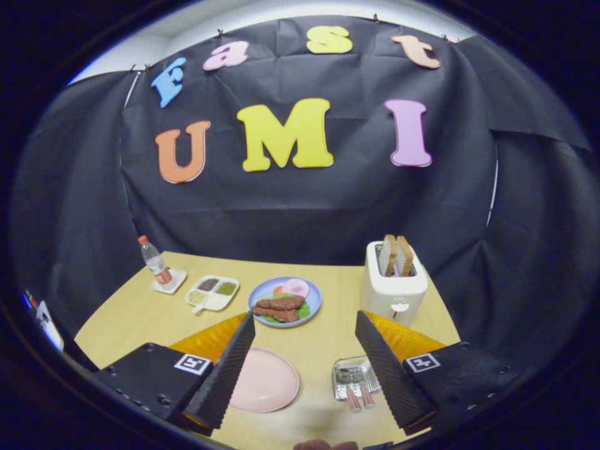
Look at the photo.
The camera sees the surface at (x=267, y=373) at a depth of 28.6 cm.
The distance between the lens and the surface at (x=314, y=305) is 48.2 cm.
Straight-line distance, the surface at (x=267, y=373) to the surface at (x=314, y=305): 24.3 cm.
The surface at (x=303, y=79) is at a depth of 55.2 cm.
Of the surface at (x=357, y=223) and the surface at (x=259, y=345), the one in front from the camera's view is the surface at (x=259, y=345).
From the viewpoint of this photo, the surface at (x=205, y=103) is 63.3 cm away.
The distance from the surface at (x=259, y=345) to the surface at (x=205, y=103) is 99.9 cm.
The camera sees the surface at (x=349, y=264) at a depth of 77.9 cm.
